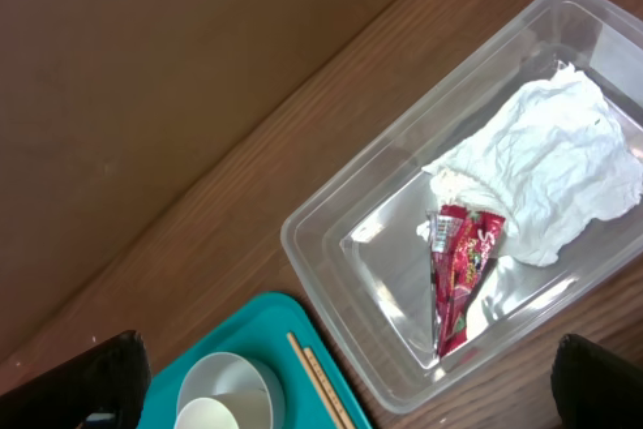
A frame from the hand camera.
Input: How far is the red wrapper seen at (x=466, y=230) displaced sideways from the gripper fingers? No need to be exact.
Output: 0.10 m to the right.
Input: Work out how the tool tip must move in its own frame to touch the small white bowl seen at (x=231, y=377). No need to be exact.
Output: 0.14 m to the left, 0.31 m down, 0.28 m forward.
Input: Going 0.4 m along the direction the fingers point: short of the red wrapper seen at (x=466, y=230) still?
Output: No.
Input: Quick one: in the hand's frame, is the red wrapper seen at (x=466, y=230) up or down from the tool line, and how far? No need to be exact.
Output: 0.10 m down.
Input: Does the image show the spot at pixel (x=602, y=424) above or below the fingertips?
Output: Below.
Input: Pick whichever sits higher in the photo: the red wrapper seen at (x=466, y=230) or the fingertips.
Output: The red wrapper seen at (x=466, y=230).
